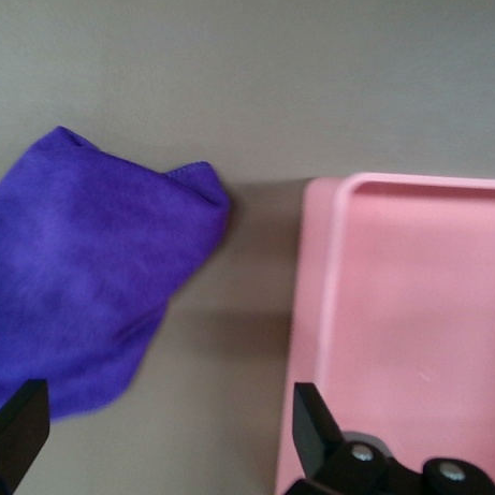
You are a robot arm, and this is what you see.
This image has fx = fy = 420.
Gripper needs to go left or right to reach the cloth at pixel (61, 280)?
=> left
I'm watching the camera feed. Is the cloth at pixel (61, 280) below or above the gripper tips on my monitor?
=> above
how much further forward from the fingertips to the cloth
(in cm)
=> 14.3 cm
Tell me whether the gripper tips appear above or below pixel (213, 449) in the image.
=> above
